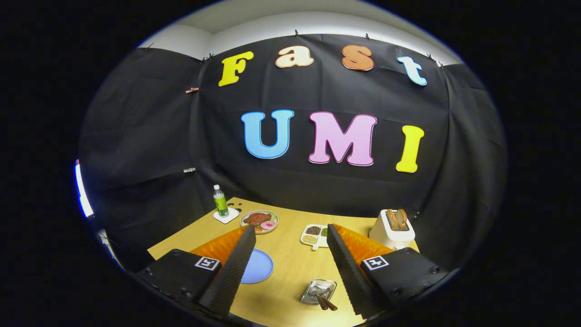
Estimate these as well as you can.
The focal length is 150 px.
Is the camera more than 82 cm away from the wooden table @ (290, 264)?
no
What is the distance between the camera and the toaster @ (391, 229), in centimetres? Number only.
41.0
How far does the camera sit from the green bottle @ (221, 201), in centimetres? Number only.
71.3
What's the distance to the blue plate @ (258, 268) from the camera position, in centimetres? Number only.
40.9
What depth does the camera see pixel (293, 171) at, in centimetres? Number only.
87.3
